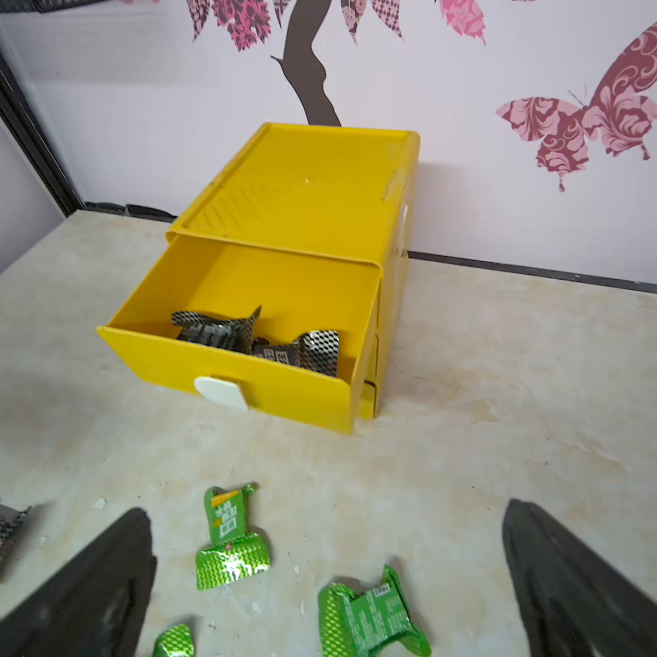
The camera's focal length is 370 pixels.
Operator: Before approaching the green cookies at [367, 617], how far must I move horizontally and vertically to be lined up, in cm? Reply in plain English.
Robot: 2.9 cm right and 25.6 cm down, then it's aligned.
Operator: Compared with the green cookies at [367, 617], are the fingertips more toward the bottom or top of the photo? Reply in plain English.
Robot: The fingertips are closer to the top edge than the green cookies at [367, 617].
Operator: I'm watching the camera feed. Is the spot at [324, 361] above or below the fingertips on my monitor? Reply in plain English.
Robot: The spot at [324, 361] appears above the fingertips in the picture.
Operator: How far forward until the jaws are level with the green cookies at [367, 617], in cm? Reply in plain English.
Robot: 10.6 cm along the approach axis.
